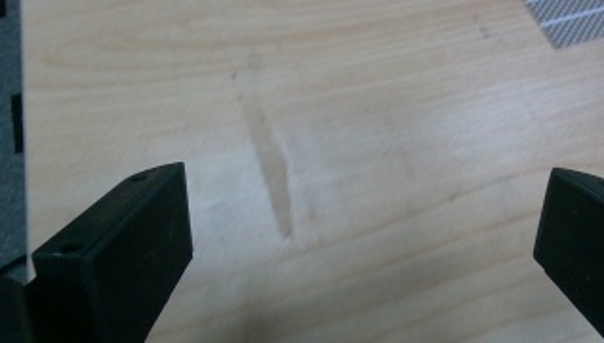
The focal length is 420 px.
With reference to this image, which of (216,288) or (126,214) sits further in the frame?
(216,288)

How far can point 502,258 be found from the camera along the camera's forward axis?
125mm

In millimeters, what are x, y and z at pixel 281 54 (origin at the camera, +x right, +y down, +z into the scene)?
(-8, -45, 160)

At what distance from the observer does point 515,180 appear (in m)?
0.134

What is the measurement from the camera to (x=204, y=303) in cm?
12.6

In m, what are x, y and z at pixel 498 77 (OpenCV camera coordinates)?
(0.073, -0.035, 0.149)

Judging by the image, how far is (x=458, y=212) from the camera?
0.131m

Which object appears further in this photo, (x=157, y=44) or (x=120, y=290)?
(x=157, y=44)

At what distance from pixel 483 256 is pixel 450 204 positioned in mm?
19

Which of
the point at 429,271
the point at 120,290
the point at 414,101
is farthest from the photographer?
the point at 414,101

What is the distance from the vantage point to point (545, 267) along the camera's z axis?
0.304 ft

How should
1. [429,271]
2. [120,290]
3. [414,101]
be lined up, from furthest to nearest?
[414,101] → [429,271] → [120,290]

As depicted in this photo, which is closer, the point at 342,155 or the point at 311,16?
the point at 342,155

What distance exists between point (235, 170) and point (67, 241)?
0.254 feet

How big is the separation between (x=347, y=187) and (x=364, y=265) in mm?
26

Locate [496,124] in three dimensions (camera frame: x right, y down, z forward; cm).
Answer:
(6.9, -1.7, 14.2)

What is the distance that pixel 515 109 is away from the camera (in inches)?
5.67

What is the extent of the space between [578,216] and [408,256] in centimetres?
5.4

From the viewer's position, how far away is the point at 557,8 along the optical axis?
16.0 cm

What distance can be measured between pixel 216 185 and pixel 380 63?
7.5 cm

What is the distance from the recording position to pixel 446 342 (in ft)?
0.384

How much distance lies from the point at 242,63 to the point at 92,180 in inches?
2.65

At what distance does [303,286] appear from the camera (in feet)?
0.413
